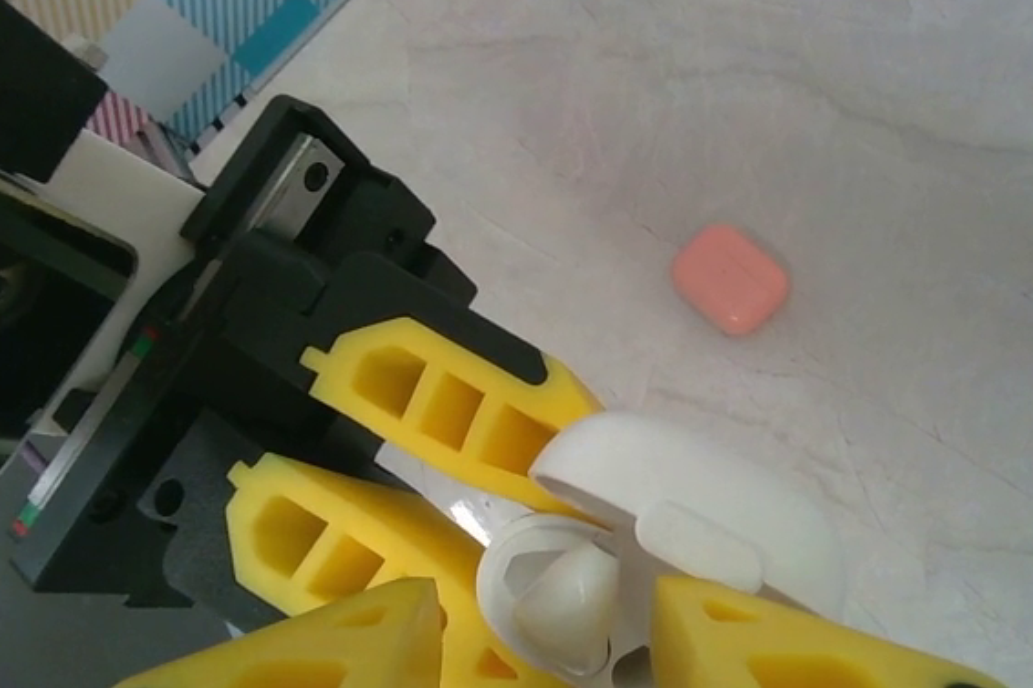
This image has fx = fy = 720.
Input: If one were laid flat on top of the other, which could end up completely hidden from above, the coral-pink rounded case located at <732, 280> or the earbud located at <568, 606>?
1) the coral-pink rounded case
2) the earbud
Output: 2)
Input: Which should you avoid if you want the larger object, the coral-pink rounded case located at <732, 280> or the earbud located at <568, 606>?
1) the earbud
2) the coral-pink rounded case
Output: 1)
Input: Suppose the image is cut down the middle and the two halves trade places. Would the coral-pink rounded case located at <732, 280> then sit in the right-hand half?
1) no
2) yes
Output: 1)
Input: After exchanging the two side halves of this picture, would the right half contain the coral-pink rounded case located at <732, 280>?
1) yes
2) no
Output: 2)
